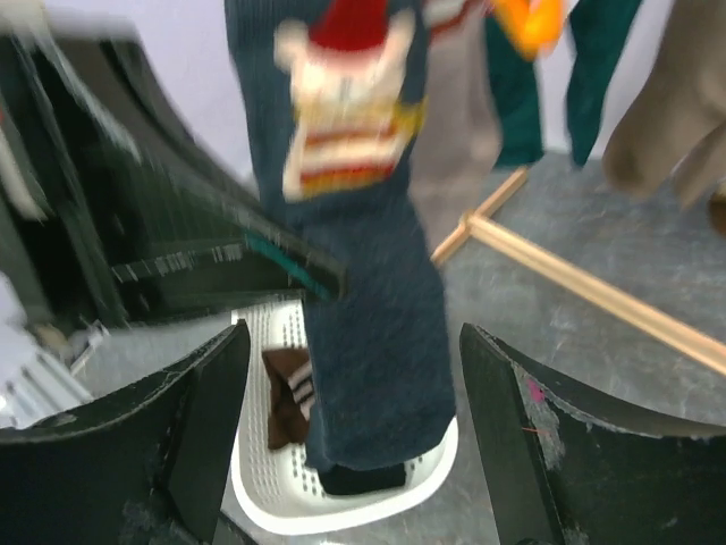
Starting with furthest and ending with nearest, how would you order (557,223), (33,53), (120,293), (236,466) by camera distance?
(557,223) → (236,466) → (120,293) → (33,53)

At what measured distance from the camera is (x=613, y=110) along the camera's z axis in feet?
2.161

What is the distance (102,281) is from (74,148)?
0.044m

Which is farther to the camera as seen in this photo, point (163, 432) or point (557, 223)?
point (557, 223)

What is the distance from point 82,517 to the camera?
2.42 inches

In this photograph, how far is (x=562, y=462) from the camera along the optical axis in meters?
0.076

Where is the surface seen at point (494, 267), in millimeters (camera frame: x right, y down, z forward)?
(188, -8, 626)

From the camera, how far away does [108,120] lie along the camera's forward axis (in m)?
0.131

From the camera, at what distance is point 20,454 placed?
4.9cm

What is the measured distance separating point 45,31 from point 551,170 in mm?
706

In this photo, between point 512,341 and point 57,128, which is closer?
point 57,128

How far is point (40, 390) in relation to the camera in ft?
2.307

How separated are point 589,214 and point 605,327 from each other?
184 mm

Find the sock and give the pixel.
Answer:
[374,341]

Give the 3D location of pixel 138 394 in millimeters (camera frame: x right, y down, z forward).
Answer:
(-45, 24, 89)

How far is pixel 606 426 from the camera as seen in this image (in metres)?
0.066

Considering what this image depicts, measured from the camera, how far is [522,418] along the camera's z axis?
95mm
